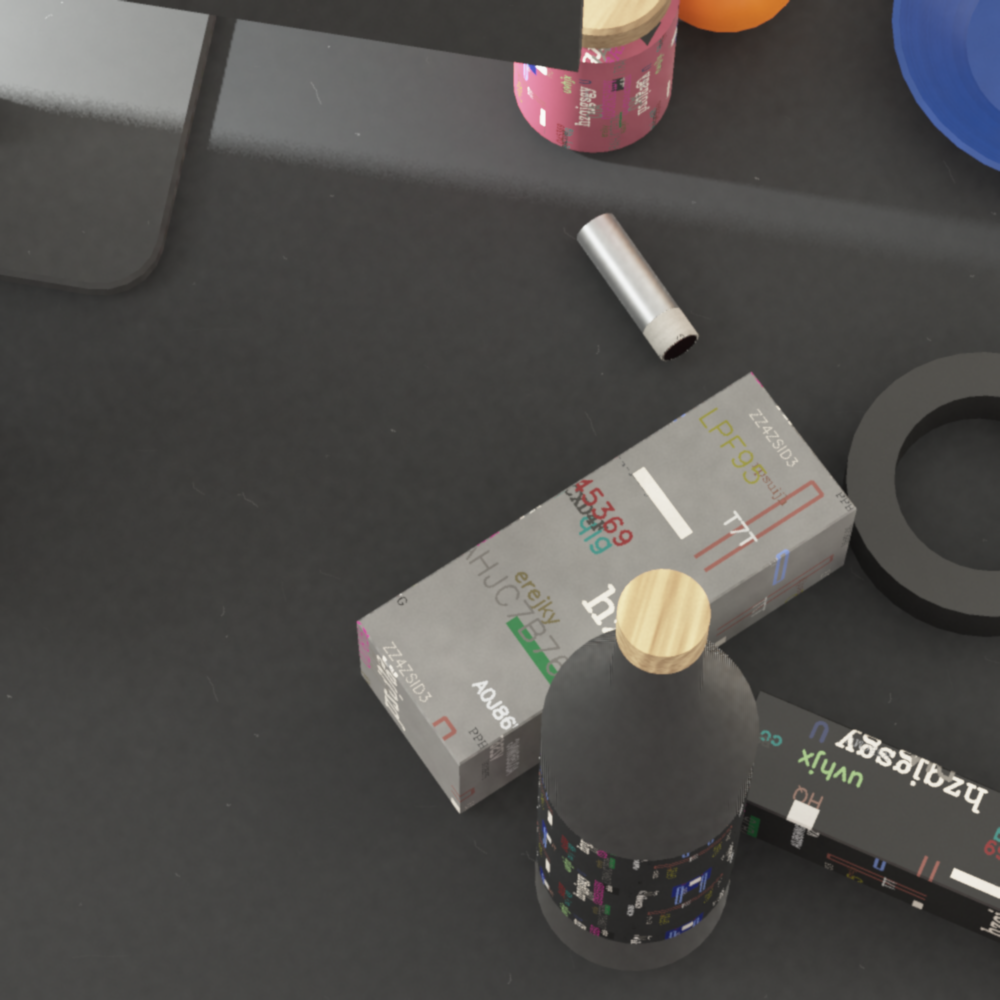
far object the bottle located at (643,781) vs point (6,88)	point (6,88)
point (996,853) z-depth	1.5 meters
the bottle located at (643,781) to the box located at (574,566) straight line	0.2 meters
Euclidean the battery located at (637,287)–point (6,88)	0.3 meters
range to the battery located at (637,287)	1.6 meters
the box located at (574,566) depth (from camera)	1.5 meters
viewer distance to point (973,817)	1.5 meters
